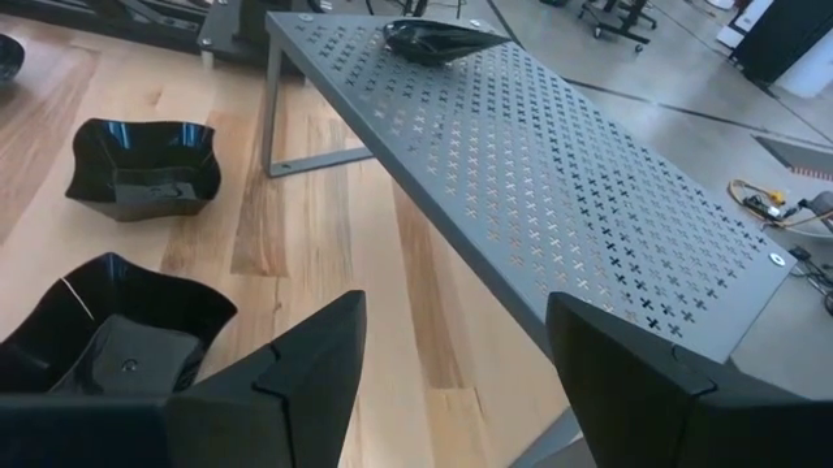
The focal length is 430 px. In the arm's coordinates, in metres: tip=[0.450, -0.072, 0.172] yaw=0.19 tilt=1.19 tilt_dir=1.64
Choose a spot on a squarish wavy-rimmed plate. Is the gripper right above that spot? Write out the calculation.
Squarish wavy-rimmed plate: at (117, 324)
Spot straight below the gripper: below the image
Error right in the image ≈ -0.146 m
Error up in the image ≈ 0.080 m
Image right, in the arm's axes = (cos(yaw), sin(yaw)) = (cos(0.19), sin(0.19)) = (0.982, 0.189)
Image up, in the arm's axes = (-sin(yaw), cos(yaw)) = (-0.189, 0.982)
Move = error right × image right + error up × image up = -0.146 × (0.982, 0.189) + 0.080 × (-0.189, 0.982) = (-0.158, 0.051) m
New position = tip + move = (0.450, -0.072) + (-0.158, 0.051) = (0.292, -0.021) m
Length of the move = √((-0.158)² + 0.051²) = 0.166 m
Lined up (within 0.02 m)? 0.166 ≥ 0.02, so no
